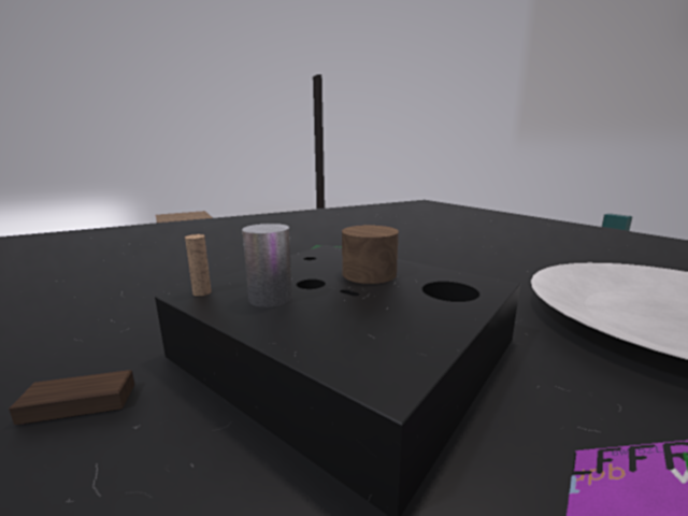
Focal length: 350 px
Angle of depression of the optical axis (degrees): 17
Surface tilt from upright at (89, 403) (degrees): 0
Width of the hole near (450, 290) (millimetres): 44
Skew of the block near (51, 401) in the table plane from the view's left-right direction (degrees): 14
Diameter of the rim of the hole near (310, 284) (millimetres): 25
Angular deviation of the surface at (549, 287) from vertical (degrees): 70
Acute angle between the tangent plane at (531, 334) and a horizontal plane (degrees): 0
